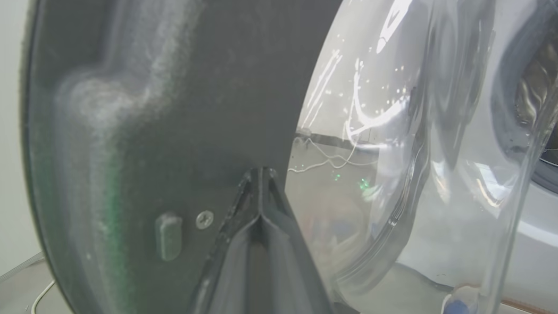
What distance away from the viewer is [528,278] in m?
0.47

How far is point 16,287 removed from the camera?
2.024ft

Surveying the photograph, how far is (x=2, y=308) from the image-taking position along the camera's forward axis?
1.849 feet

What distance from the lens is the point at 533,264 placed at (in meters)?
0.46

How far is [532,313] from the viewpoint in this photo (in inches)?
16.50

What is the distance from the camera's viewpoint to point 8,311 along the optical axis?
56.2 centimetres
